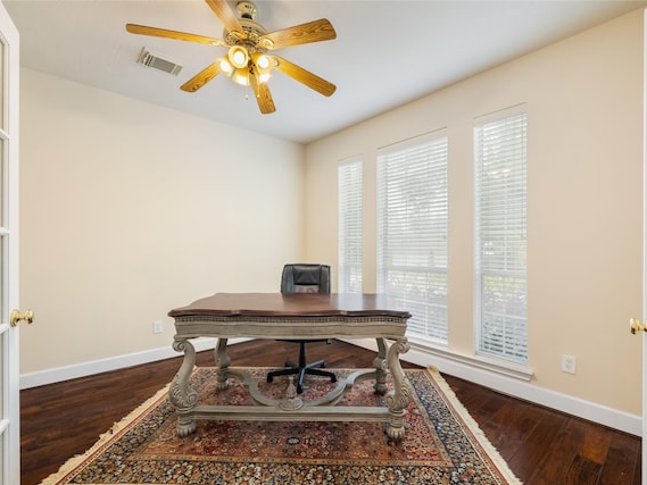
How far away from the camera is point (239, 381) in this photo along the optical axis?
2.37 metres

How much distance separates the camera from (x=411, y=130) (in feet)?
9.94

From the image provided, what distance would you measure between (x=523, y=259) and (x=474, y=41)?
5.39ft

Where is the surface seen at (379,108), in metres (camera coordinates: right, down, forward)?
(0.60, -1.44, 3.16)

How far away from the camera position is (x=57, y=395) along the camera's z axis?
2.33 metres

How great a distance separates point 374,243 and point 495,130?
1602 millimetres

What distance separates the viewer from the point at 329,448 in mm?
1671

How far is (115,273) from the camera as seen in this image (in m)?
2.90

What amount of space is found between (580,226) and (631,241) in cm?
27

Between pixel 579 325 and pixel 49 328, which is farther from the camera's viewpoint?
pixel 49 328

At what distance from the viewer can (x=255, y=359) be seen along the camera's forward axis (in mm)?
3090

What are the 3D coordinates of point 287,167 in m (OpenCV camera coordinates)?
(-0.50, -1.05, 4.17)

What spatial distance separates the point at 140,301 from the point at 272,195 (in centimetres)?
196

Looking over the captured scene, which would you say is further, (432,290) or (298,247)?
(298,247)

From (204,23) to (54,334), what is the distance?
9.12 feet

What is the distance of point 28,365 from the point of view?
2.48 meters

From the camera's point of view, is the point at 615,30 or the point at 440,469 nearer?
the point at 440,469

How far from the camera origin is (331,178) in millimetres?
3965

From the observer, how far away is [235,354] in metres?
3.24

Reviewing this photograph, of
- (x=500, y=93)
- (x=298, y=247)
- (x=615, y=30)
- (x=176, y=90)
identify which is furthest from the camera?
(x=298, y=247)

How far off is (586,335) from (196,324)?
254 cm

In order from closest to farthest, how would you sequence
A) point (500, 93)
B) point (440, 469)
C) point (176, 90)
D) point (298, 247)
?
point (440, 469), point (500, 93), point (176, 90), point (298, 247)

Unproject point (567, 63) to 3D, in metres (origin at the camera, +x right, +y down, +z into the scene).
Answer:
(1.71, -1.25, 2.03)
